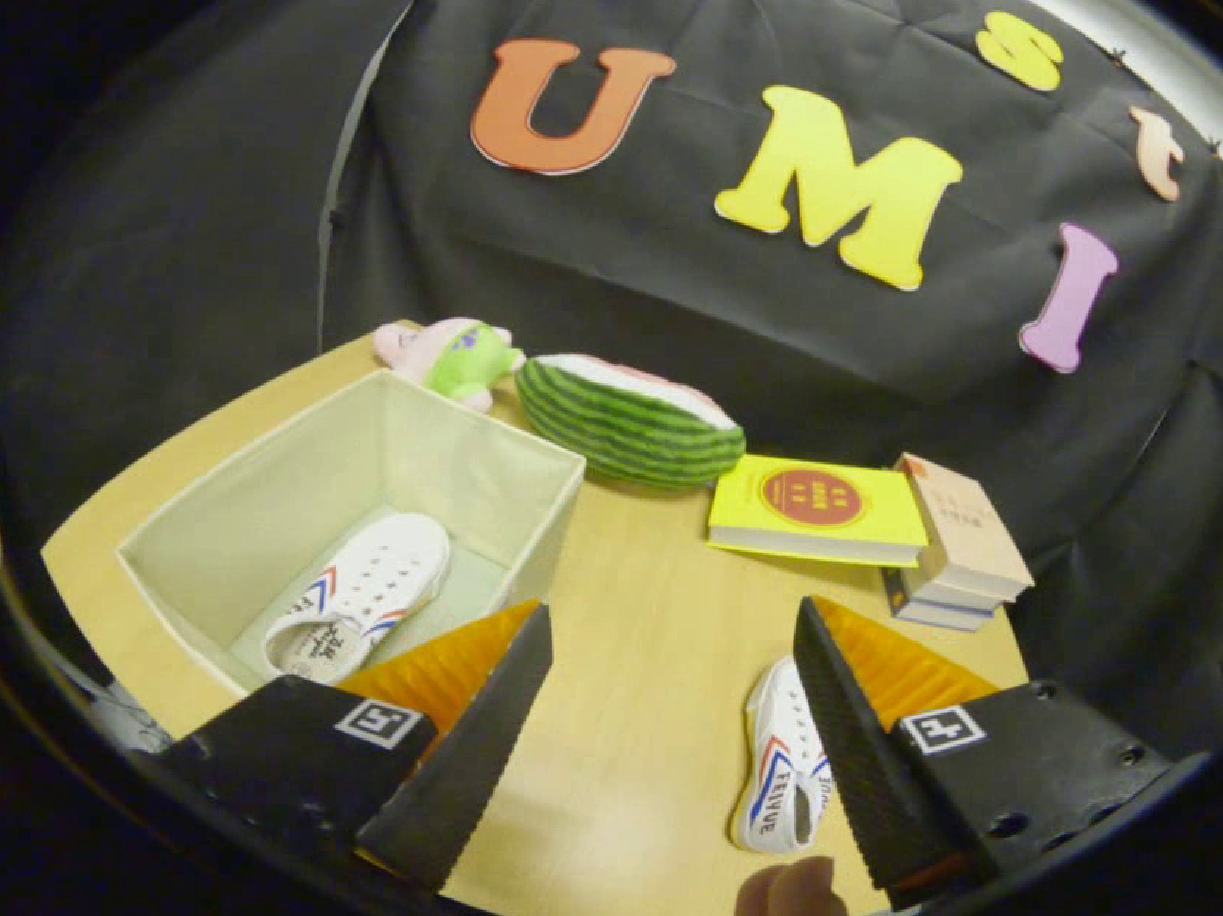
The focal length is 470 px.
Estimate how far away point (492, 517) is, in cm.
35.4
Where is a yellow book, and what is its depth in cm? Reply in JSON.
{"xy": [812, 507], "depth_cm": 54.3}
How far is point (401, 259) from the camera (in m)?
0.744
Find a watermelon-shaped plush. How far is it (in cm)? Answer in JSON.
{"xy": [629, 419], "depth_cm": 51.3}
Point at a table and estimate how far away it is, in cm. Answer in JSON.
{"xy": [636, 711], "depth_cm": 30.5}
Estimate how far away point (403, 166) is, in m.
0.643
